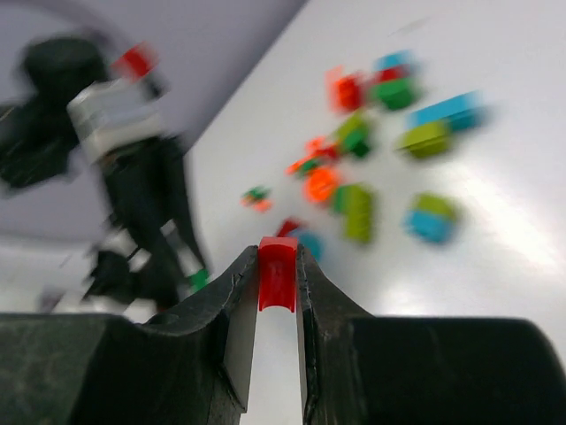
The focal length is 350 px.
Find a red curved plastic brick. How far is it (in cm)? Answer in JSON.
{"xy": [278, 251], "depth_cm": 13.4}
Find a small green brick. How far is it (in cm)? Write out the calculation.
Pixel: (395, 93)
Edge pixels: (379, 99), (413, 90)
Size in the image = sqrt((413 - 379)**2 + (99 - 90)**2) = 35 px
True size ~ 3.9 cm
Depth = focal length * true size / size in the image = 350 * 3.9 / 35 = 39.0 cm
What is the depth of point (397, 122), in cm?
41.9
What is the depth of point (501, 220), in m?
0.314
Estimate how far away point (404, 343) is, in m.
0.032
